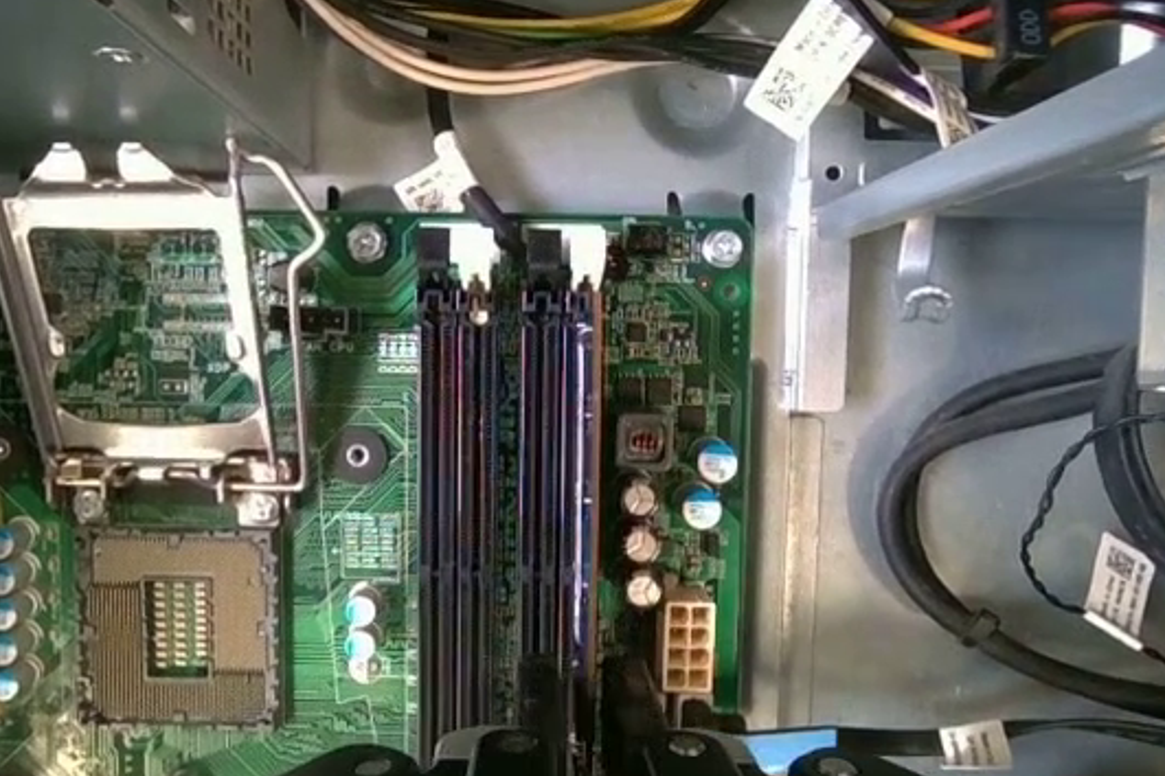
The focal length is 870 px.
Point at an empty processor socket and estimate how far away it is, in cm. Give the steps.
Pixel: (172, 625)
Endpoints: (84, 628), (275, 628)
Size in pixels = 275 - 84 = 191 px
Physical size: about 4.0 cm
Depth = focal length * physical size / size in pixels = 870 * 4.0 / 191 = 18.2 cm
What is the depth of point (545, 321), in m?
0.161
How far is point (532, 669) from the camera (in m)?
0.163
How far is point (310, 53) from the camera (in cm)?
18.0
